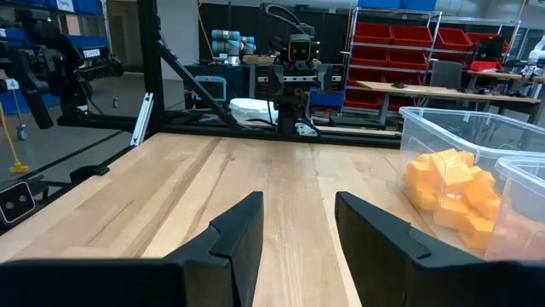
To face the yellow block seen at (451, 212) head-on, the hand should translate 0.255 m right and 0.168 m down.
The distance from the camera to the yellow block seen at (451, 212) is 0.406 m.
